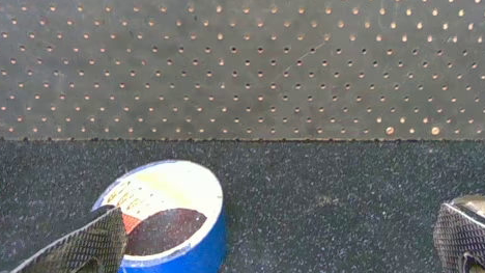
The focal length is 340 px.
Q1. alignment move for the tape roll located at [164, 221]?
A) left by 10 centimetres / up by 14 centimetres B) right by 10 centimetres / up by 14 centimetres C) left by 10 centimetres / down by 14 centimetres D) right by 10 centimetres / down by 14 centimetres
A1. C)

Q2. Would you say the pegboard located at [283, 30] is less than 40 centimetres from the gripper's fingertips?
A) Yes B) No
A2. A)

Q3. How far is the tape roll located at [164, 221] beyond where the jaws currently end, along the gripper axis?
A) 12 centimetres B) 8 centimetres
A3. A)

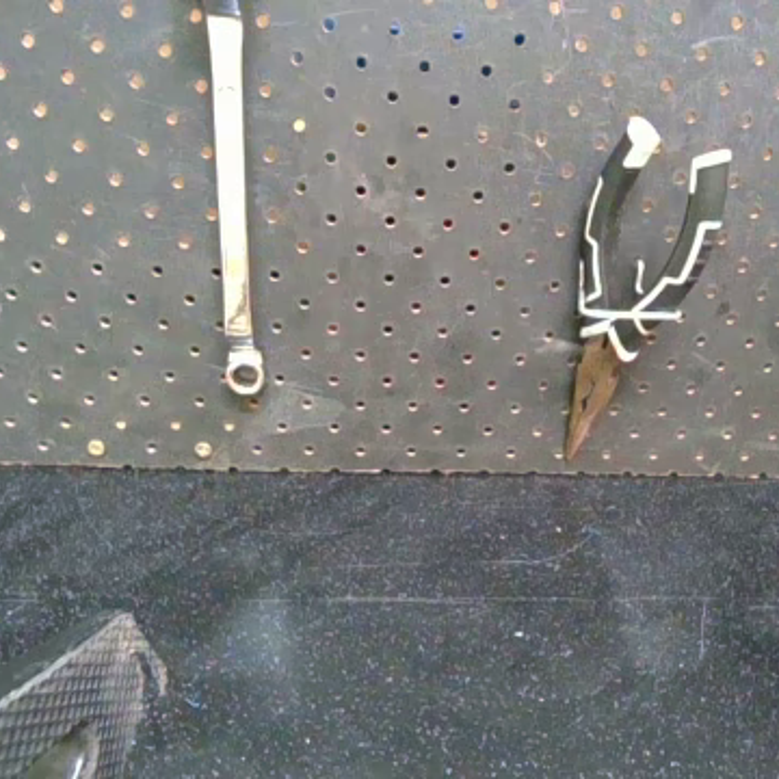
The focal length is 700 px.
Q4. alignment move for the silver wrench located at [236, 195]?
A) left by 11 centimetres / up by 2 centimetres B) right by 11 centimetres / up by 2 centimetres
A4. A)

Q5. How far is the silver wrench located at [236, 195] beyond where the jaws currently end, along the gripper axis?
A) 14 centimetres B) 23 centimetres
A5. B)

